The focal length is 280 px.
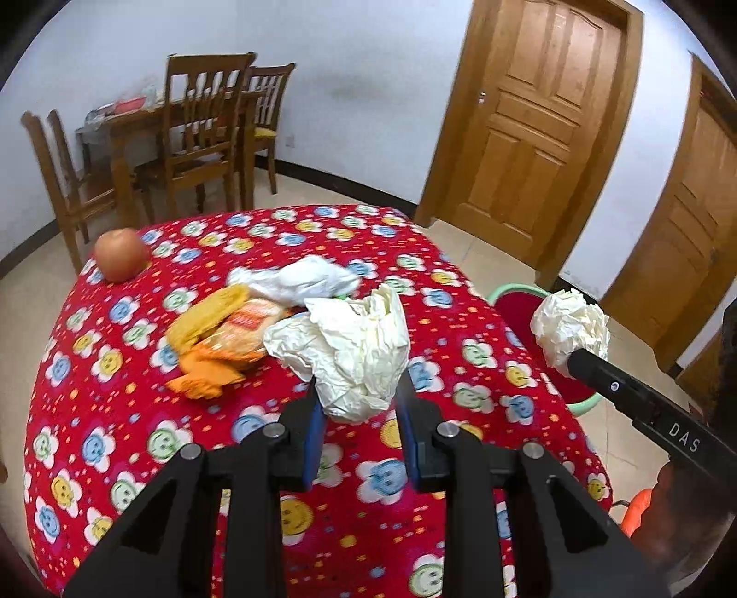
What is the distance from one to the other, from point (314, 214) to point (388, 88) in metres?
1.466

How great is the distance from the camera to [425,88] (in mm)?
1233

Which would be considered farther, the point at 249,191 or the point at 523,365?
the point at 249,191

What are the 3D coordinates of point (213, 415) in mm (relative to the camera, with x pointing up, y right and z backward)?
(-84, -114, -180)

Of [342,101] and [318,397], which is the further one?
[342,101]

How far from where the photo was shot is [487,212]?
5.506ft

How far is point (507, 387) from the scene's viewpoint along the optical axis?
0.807ft

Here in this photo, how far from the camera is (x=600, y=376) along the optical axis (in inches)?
4.58

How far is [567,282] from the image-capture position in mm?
1410

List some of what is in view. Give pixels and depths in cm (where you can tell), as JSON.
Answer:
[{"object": "table", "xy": [115, 414]}, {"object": "crumpled paper wad", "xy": [349, 349], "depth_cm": 9.8}]

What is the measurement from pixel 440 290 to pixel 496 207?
5.303 ft

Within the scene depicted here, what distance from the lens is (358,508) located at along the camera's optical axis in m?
0.150

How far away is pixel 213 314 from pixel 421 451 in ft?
0.639

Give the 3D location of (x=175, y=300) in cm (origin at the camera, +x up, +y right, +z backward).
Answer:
(0.4, -20.2, -25.3)

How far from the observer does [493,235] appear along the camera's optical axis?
1.731m

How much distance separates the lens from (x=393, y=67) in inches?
48.30

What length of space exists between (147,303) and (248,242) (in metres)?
0.156

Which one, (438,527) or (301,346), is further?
(438,527)
